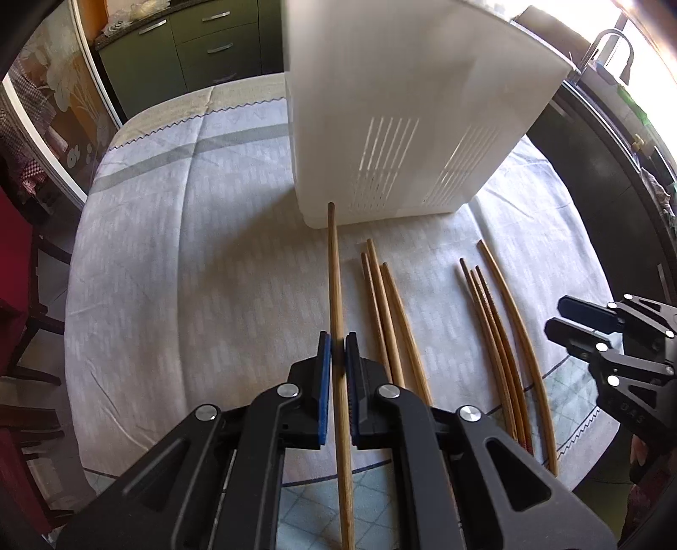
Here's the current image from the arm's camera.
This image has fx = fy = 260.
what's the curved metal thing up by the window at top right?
It looks like a kitchen faucet.

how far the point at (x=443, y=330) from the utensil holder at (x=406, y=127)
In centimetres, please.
12.8 centimetres

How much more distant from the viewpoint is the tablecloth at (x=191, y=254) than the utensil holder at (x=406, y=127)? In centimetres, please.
6.6 centimetres

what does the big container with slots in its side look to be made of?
It looks like white plastic.

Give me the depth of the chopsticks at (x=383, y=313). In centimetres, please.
16.1 centimetres

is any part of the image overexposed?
Yes, the window area at the top right is blown out to white.

